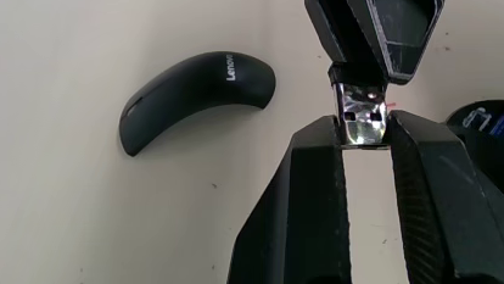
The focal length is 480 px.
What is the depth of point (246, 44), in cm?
36.4
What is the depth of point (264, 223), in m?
0.070
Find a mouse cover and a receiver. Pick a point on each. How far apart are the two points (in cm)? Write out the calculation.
Mouse cover: at (199, 100), depth ≈ 30.6 cm
Receiver: at (362, 122), depth ≈ 9.7 cm
Gap in the image plane ≈ 8.6 cm
Depth gap = 30.6 - 9.7 = 20.9 cm
Distance = √(gap in the image plane² + depth gap²) = √(8.6² + 20.9²) = 22.6 cm
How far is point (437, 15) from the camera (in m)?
0.103
